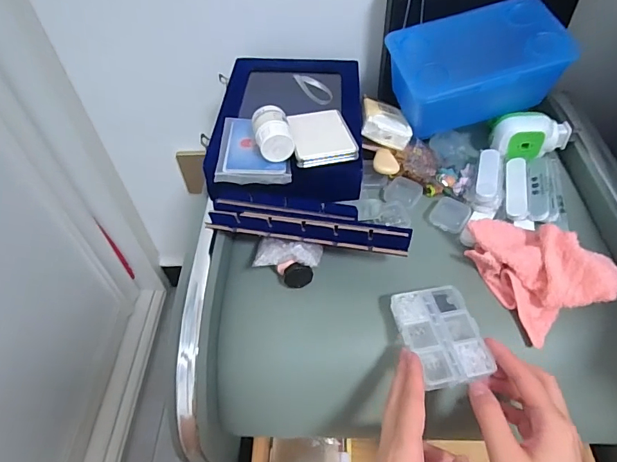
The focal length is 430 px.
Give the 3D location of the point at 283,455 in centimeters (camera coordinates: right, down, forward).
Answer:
(-2.7, 24.3, 45.8)

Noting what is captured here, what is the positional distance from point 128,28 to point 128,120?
0.436 ft

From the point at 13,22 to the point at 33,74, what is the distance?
62 millimetres

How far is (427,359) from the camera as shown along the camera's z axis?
13.48 inches

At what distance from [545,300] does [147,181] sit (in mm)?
624

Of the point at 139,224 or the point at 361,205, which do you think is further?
the point at 139,224

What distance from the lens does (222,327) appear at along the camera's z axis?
390 mm

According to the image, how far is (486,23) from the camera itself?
42.8 centimetres

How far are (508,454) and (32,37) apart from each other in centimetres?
64.8

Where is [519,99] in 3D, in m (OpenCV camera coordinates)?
(0.224, -0.139, 0.451)

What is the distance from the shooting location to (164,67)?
65.6cm

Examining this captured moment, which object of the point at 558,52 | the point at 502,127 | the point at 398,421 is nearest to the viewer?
the point at 398,421

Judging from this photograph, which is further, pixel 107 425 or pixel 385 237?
pixel 107 425

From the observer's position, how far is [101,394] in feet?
2.540

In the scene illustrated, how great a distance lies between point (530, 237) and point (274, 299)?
0.803 feet

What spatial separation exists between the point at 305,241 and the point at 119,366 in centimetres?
61.6

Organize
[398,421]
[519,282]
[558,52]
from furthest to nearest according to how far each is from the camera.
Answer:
[558,52] > [519,282] > [398,421]

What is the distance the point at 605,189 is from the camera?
0.433 metres

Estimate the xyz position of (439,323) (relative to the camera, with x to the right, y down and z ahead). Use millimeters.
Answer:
(108, 76, 352)

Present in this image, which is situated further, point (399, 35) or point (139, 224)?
point (139, 224)

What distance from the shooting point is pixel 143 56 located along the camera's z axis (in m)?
0.631

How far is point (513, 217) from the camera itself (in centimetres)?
42.4

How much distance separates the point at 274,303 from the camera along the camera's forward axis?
0.403m
